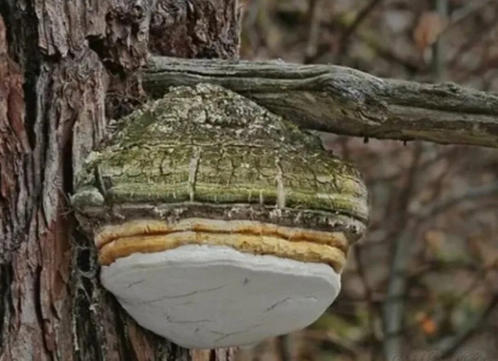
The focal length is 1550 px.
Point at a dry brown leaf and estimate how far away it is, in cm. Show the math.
Pixel: (429, 29)
Edges: (417, 48), (438, 14)
Span in the image = √((438 - 417)² + (48 - 14)²) = 40 px
Actual span ≈ 5.0 cm
Depth = focal length × actual span / span in the image = 1550 × 5.0 / 40 = 193.8 cm
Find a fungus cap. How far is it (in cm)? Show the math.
Pixel: (219, 219)
Edges: (81, 172), (344, 261)
Span in the image = √((344 - 81)² + (261 - 172)²) = 278 px
Actual span ≈ 15.7 cm
Depth = focal length × actual span / span in the image = 1550 × 15.7 / 278 = 87.5 cm
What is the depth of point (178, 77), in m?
0.947
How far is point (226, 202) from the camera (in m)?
0.855
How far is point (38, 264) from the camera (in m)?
0.920
